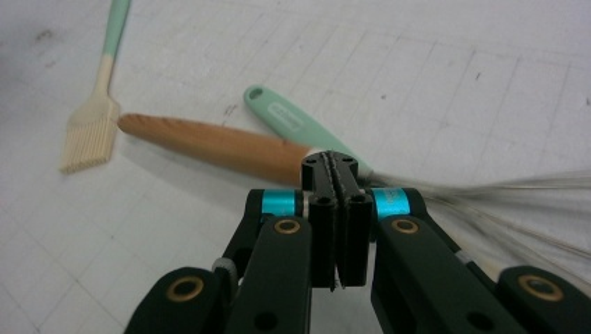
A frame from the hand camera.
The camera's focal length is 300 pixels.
Query: Estimate depth: the whisk at (300, 121). Report lengths in m.
Result: 0.151
Query: Between the spot at pixel (10, 212) and the whisk at (300, 121), how far is it? Report lengths in m.
Result: 0.177
Query: From the camera, how far is the spot at pixel (10, 212)? Report lengths in m.
Result: 0.175
Query: Distance between the spot at pixel (48, 121) and the spot at pixel (563, 114) please
Report lengths in m.
Result: 0.295
